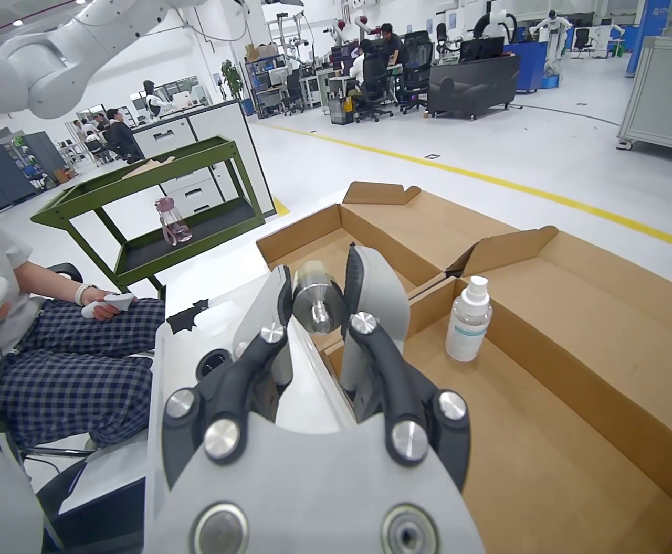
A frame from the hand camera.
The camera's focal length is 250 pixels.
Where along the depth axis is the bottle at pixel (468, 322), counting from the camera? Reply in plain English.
The bottle at pixel (468, 322) is at a depth of 0.26 m.
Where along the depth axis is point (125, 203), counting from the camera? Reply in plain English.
Point (125, 203) is at a depth of 3.32 m.
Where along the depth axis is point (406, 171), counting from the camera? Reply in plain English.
Point (406, 171) is at a depth of 2.25 m.
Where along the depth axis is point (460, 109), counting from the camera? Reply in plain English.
Point (460, 109) is at a depth of 3.11 m.
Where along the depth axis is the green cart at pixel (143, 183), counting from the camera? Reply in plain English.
The green cart at pixel (143, 183) is at a depth of 0.84 m.
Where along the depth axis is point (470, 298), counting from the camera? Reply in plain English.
Point (470, 298) is at a depth of 0.25 m.
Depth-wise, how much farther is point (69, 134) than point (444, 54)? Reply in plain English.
The extra depth of point (69, 134) over point (444, 54) is 1.15 m.
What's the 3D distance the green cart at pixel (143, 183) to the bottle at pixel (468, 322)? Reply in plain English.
The 3D distance between the green cart at pixel (143, 183) and the bottle at pixel (468, 322) comes to 1.02 m.
